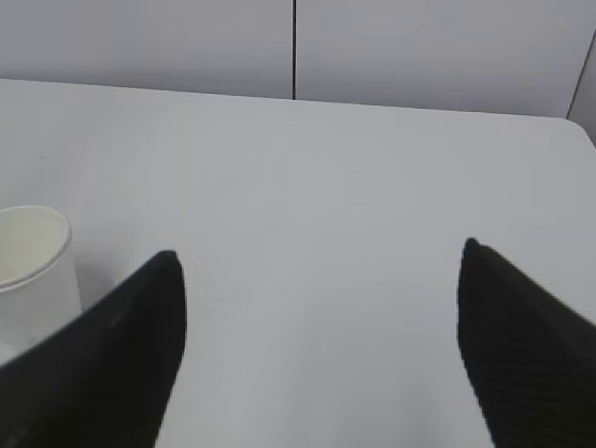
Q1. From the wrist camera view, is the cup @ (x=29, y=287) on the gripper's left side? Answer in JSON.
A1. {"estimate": true}

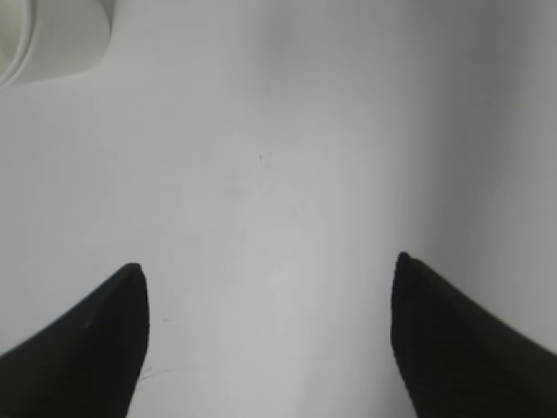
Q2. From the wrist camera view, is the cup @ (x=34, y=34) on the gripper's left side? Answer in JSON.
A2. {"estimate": true}

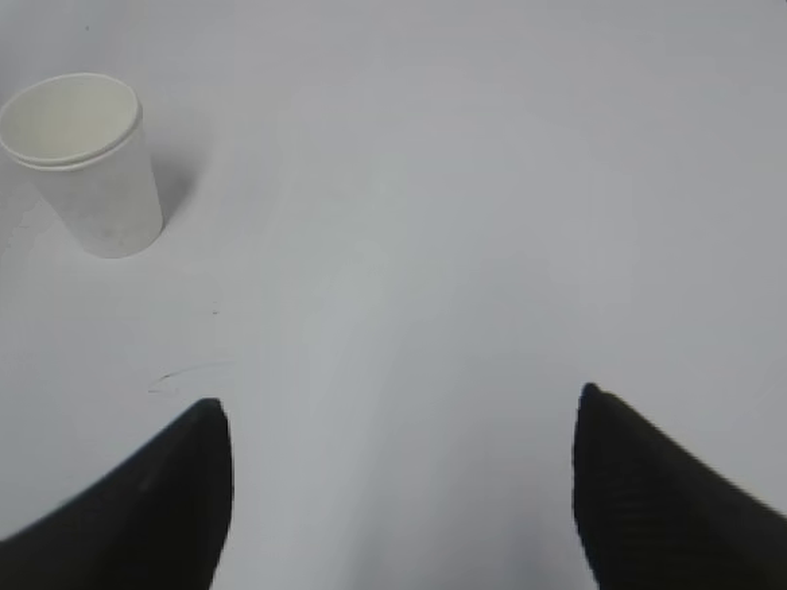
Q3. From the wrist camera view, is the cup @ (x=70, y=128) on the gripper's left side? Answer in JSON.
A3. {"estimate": true}

